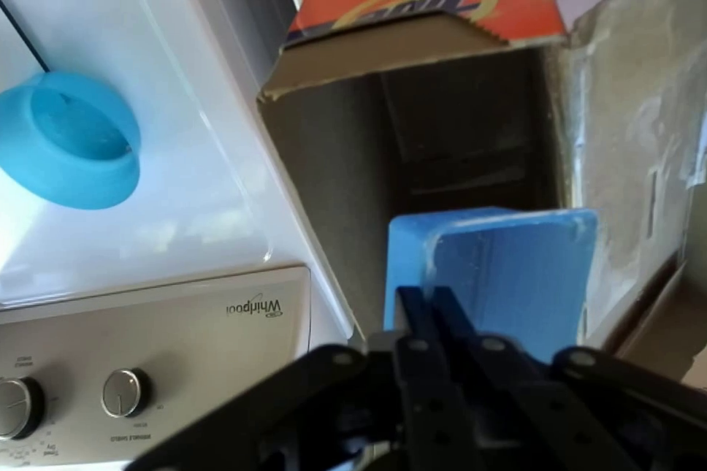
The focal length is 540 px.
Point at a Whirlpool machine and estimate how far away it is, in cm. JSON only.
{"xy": [145, 314], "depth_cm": 60.1}
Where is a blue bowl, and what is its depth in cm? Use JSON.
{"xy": [63, 176], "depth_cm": 47.7}
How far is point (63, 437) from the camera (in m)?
0.59
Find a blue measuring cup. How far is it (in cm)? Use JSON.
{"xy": [513, 269], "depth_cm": 18.4}
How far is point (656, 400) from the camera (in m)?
0.10
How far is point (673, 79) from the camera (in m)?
0.20
